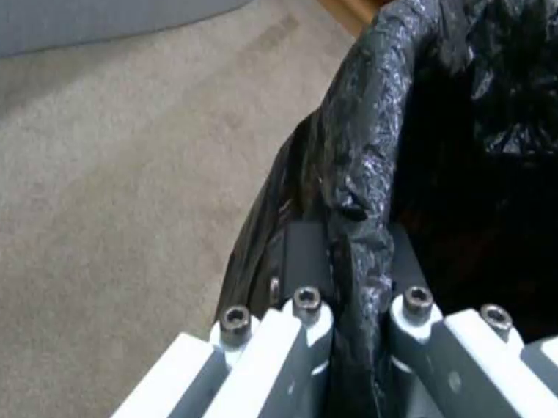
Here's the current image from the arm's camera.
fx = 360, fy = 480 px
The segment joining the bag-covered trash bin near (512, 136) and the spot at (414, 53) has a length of 3 inches.
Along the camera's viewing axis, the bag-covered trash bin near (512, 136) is 7 inches out.
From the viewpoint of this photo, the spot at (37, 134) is 20 inches away.
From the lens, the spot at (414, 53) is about 5 inches away.
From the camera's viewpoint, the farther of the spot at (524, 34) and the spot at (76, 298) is the spot at (76, 298).
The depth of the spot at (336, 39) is 45 inches.
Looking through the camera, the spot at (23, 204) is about 17 inches away.
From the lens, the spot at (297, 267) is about 4 inches away.
